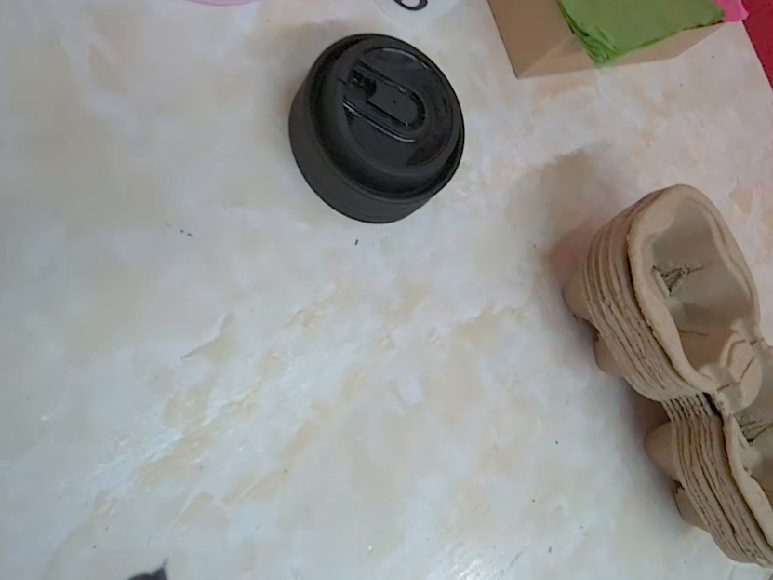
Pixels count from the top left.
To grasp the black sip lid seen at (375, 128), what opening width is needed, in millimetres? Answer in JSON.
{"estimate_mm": 89}
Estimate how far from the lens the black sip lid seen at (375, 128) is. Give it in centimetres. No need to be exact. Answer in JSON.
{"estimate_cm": 31}
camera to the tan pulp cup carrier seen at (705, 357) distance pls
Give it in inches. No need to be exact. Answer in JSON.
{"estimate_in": 14}
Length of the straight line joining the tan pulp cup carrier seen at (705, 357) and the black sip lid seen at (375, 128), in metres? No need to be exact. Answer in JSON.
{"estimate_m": 0.22}
